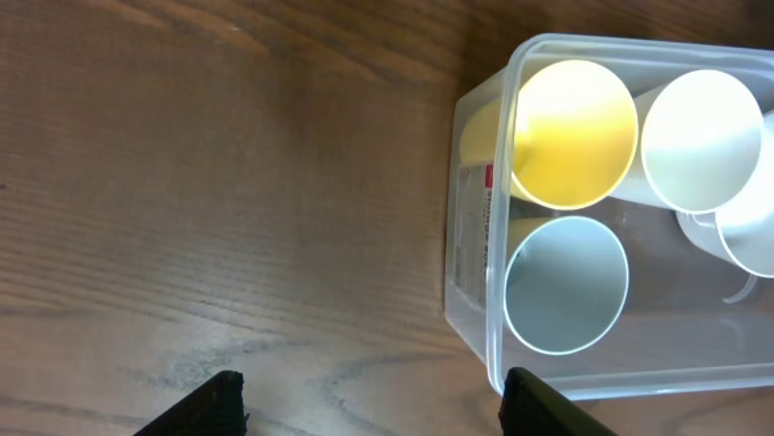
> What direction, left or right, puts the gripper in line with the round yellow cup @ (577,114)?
right
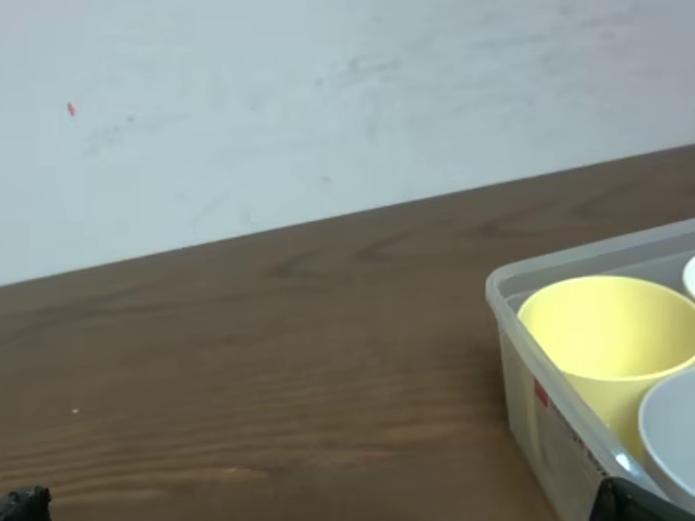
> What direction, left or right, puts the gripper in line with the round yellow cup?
right
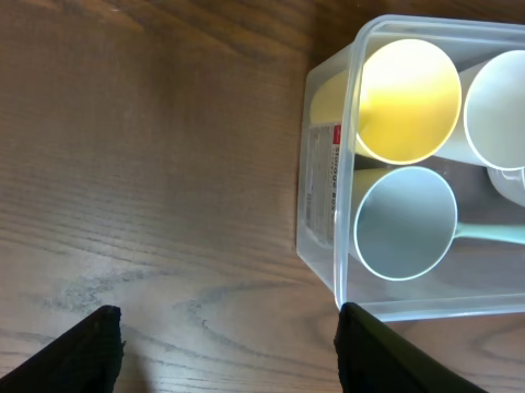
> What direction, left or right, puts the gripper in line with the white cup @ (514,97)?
right
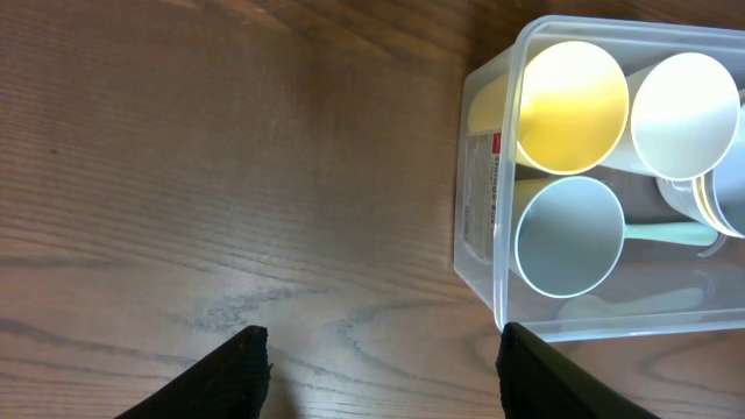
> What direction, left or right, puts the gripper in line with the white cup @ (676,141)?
right
